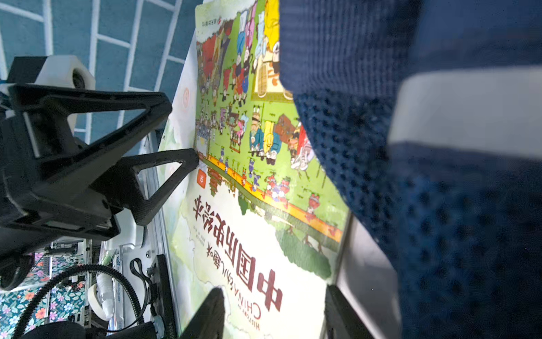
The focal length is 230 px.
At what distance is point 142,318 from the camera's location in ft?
1.031

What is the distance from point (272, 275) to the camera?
138 millimetres

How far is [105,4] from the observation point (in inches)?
10.47

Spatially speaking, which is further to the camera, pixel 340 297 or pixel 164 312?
pixel 164 312

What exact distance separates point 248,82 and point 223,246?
11.8 centimetres

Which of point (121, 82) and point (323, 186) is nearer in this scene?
point (323, 186)

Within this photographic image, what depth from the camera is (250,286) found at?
6.08 inches

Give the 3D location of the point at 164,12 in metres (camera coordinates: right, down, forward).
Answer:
(-0.136, -0.188, 0.293)

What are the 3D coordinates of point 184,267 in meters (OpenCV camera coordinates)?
(-0.096, 0.102, 0.259)

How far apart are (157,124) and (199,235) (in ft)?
0.392

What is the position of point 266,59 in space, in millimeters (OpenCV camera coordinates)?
(-3, -62, 138)

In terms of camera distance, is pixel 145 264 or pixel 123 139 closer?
pixel 123 139

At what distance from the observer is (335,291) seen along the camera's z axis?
0.289ft

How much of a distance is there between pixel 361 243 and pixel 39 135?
0.530 feet

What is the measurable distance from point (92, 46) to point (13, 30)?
6.8cm

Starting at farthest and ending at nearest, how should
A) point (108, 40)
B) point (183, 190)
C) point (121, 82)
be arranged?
point (121, 82) → point (108, 40) → point (183, 190)

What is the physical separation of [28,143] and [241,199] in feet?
0.369

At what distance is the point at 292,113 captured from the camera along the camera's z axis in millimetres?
121

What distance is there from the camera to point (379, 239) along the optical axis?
0.271 feet

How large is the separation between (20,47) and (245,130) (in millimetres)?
312

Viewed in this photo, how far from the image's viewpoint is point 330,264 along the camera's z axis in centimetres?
10.7

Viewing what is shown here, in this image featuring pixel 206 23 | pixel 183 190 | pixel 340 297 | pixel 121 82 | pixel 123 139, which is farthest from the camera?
pixel 121 82

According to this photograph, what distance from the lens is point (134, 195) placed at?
193 mm
